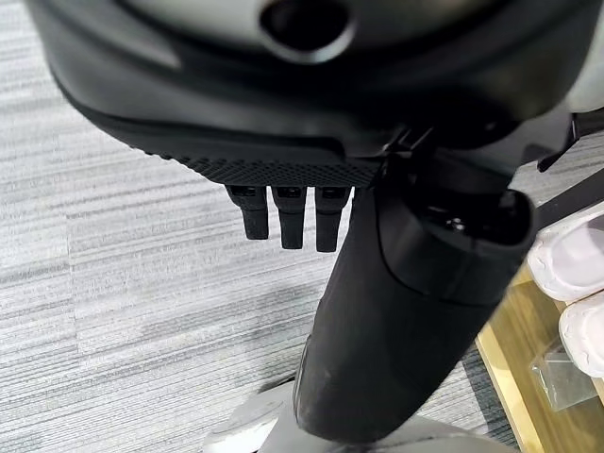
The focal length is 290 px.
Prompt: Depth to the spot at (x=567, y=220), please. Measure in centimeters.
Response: 29.8

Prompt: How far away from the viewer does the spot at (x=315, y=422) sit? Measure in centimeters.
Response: 9.7

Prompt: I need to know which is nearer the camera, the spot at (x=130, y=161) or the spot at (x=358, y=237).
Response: spot at (x=358, y=237)

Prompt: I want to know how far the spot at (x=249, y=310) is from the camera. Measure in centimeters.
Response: 52.8

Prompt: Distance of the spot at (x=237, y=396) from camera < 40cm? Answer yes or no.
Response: No

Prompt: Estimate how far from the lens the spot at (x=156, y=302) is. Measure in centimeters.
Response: 51.2

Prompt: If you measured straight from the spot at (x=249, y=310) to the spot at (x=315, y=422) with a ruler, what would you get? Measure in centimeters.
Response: 45.3

